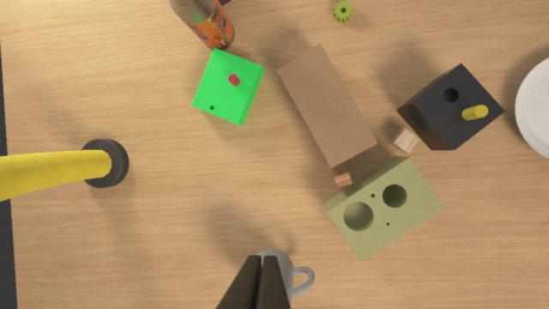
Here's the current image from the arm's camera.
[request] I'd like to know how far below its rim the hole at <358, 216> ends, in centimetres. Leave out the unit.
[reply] 2.2
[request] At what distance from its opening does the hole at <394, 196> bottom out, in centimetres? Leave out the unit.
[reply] 4.5
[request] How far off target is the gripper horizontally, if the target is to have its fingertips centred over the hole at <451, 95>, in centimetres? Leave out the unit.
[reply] 24.4
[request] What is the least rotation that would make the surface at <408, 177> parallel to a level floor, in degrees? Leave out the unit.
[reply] 0
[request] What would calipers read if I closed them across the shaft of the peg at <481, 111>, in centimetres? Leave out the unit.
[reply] 1.5
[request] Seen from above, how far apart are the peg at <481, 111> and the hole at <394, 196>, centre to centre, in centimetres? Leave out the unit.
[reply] 14.5
